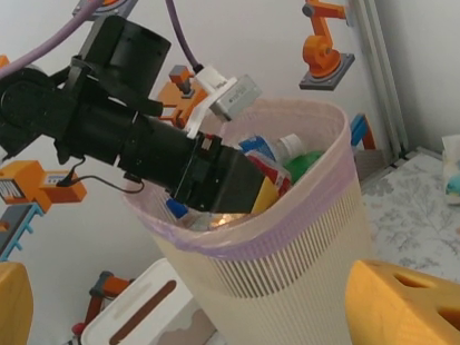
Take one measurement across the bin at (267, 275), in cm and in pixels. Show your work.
Actual size: about 23.7 cm
Edge pixels: (199, 303), (360, 190)
Apparent size = sqrt((360 - 199)^2 + (303 - 190)^2) = 197 px
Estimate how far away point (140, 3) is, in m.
0.681
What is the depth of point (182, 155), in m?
0.390
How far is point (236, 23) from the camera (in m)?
0.738
